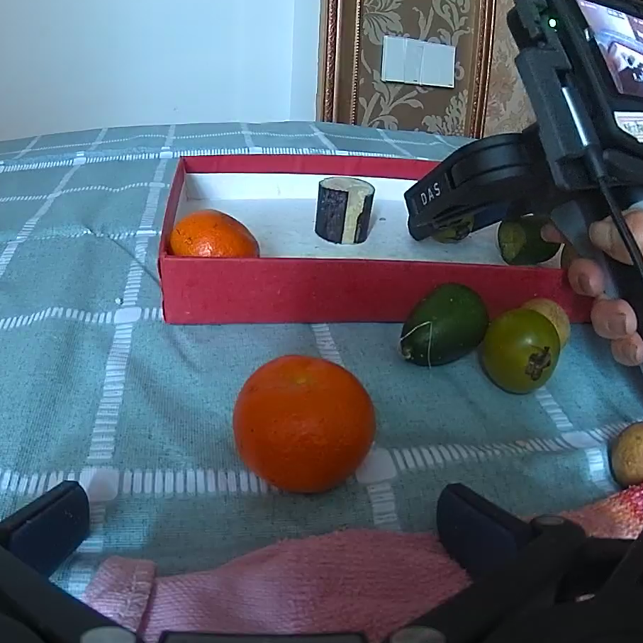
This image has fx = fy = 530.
Q: A graduated filter darkens the photo progressively toward its top edge. Which of the small tan fruit seen at (641, 452) or the green avocado-like fruit seen at (440, 323) gets darkened more?
A: the green avocado-like fruit
Q: Which side of the photo, top or bottom, should a crop start from so that the green avocado-like fruit seen at (440, 323) disappears before the large orange seen at (302, 424)?
A: top
Q: Suppose the large orange seen at (302, 424) leans over sideways onto the small tan fruit seen at (641, 452). Which side of the large orange seen at (302, 424) should be propped, left or right, camera's view?
A: right
Q: To make the small tan fruit seen at (641, 452) bump the green avocado-like fruit seen at (440, 323) by a sideways shove, should the shove go rightward or leftward, as the camera sees it?
A: leftward
Q: If you nudge a selection box from the green avocado-like fruit seen at (440, 323) to the large orange seen at (302, 424) on this image using arrow keys, do you press right or left?
A: left
